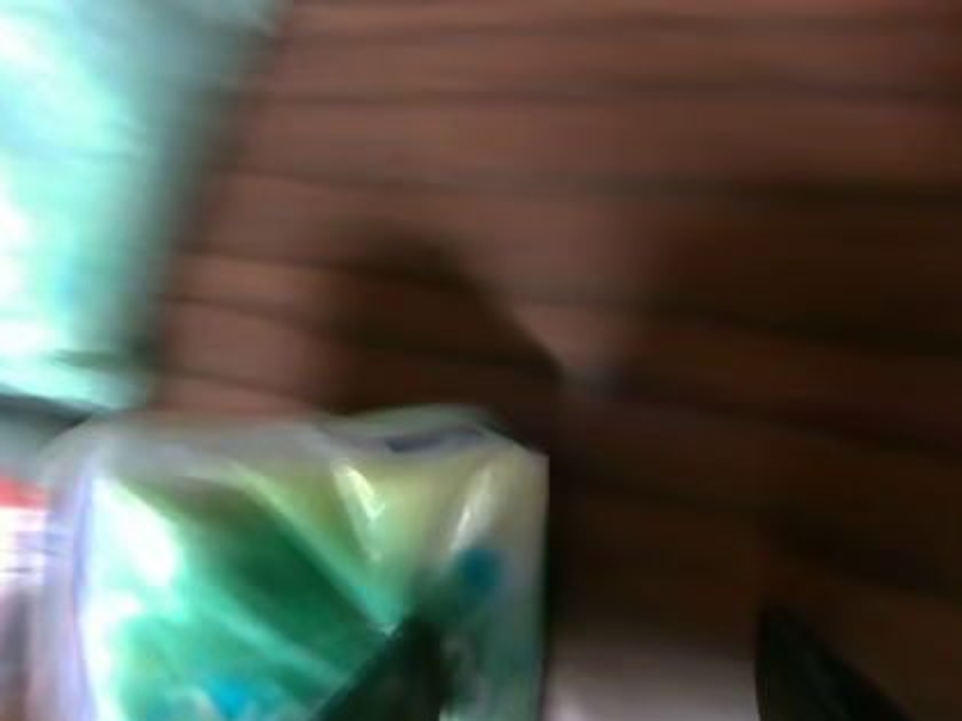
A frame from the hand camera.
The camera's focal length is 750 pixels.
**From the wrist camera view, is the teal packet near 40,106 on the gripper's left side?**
yes

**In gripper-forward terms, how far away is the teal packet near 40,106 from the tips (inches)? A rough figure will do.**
1 in

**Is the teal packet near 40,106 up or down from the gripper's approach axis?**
up

